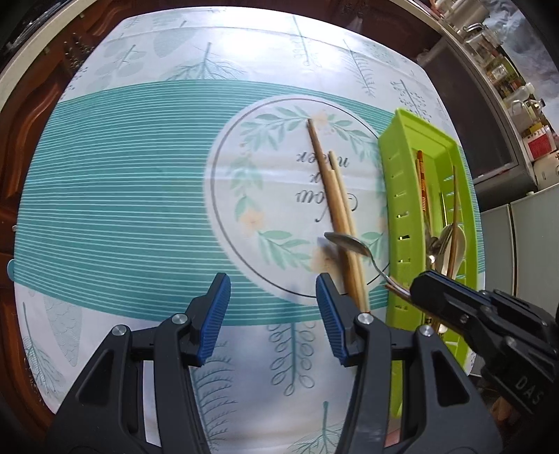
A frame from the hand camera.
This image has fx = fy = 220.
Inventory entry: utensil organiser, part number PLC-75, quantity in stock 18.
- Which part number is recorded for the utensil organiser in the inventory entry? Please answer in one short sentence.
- The recorded part number is PLC-75.
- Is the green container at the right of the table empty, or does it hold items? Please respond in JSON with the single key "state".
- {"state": "holds items"}
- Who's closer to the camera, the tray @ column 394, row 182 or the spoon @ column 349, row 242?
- The spoon is in front.
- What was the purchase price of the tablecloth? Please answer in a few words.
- Cannot be determined from the photo.
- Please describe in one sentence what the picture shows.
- A black mechanical gripper holds a metal spoon above a table with a teal-striped, leaf-patterned cover, where chopsticks lie beside a bright green container of utensils.
